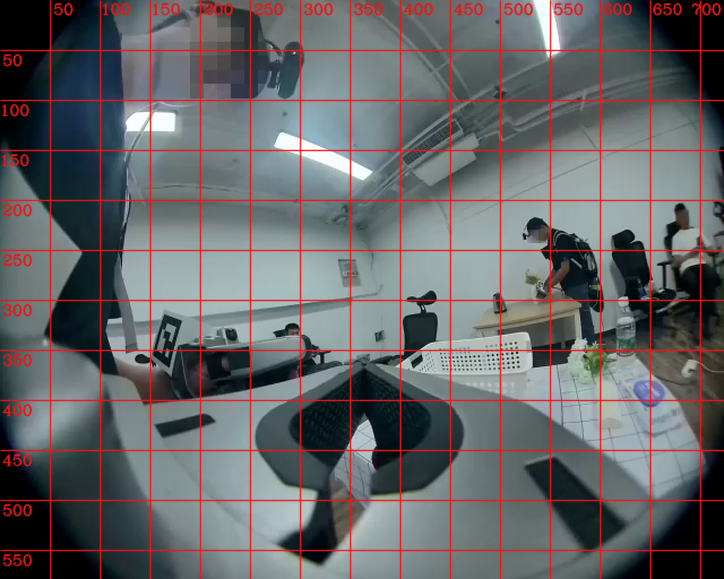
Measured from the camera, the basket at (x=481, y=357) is 0.50m away.
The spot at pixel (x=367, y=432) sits 0.51m from the camera.
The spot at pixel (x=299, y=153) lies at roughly 1.55m from the camera.
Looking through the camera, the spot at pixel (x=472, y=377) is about 0.32m away.
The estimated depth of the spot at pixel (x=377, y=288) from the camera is 3.87m.
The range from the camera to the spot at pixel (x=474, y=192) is 2.22m.
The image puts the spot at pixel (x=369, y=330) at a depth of 3.49m.
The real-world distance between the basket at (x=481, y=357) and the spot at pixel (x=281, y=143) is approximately 2.30m.
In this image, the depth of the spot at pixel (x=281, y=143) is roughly 1.35m.
